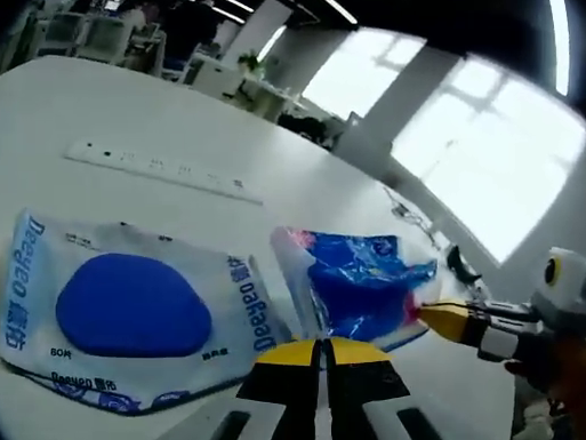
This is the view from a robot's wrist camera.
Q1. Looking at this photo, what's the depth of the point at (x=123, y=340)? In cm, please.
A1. 10.3 cm.

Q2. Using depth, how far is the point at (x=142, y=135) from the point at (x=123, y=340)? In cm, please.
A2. ~31.0 cm

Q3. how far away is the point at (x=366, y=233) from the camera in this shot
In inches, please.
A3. It's about 19.5 in away.

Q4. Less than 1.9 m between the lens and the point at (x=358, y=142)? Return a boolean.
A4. True

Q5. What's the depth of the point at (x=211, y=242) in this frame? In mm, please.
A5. Depth: 230 mm.

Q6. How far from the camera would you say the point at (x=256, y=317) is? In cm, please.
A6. I'd estimate 17.0 cm.

